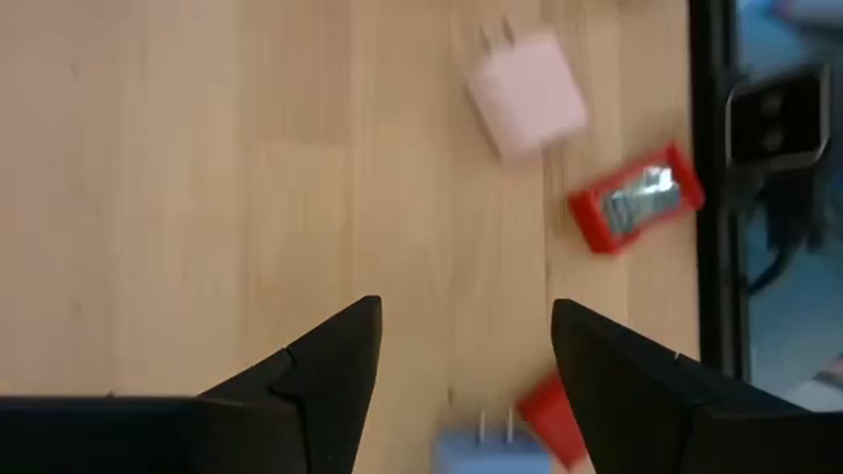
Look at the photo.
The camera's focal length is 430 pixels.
left or right of the gripper, the red block seen at <545, 412>? -> right
Tell me the up/down offset of the red block seen at <545, 412> relative to the end effector's line of sight in the wrist image. -> down: 8.2 centimetres
By how much should the gripper move forward to bring its tips level with the red block seen at <545, 412>? -> roughly 5.7 centimetres
